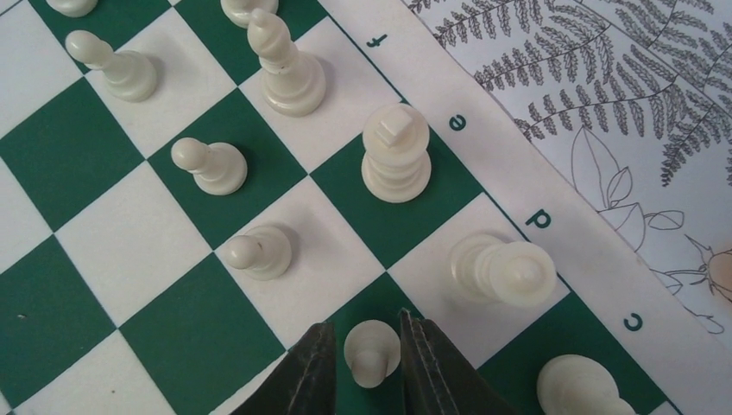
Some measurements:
Tell me how far into the scene point <630, 239> sits, measured from the camera. Reply in plain English.
=> Looking through the camera, point <630, 239> is about 106 mm away.
Tell me how far into the scene point <665, 323> sits, measured from the camera. Reply in plain English.
=> Looking through the camera, point <665, 323> is about 101 mm away.
Tell me how far into the scene point <363, 200> sits, measured from the camera. Reply in plain English.
=> Looking through the camera, point <363, 200> is about 110 mm away.
Tell me how far into the scene point <237, 257> sits, measured from the camera. Reply in plain English.
=> Looking through the camera, point <237, 257> is about 88 mm away.
Tell me how far into the scene point <397, 373> sits, measured from the camera. Reply in plain English.
=> Looking through the camera, point <397, 373> is about 104 mm away.
